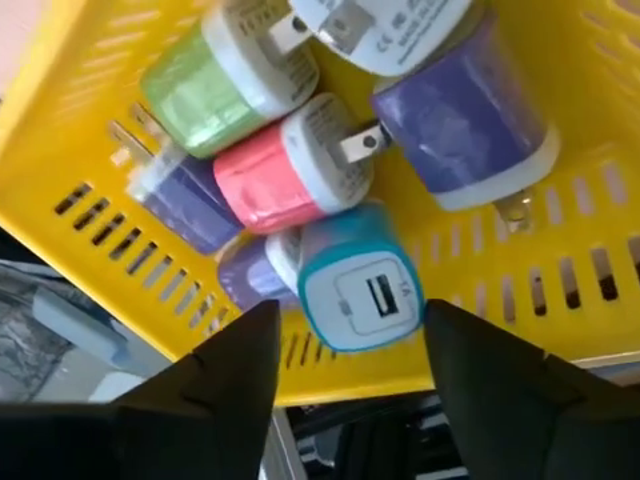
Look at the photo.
1. dist the yellow tray at (574, 228) to the point at (98, 435)? I need it in metres.
Around 0.126m, point to point.
2. Any idea how far the point at (290, 222) is from the point at (187, 288)? I need it in metres.
~0.055m
3. Which is farther out, the point at (187, 288) or the yellow tray at (574, 228)?
The point at (187, 288) sits farther back.
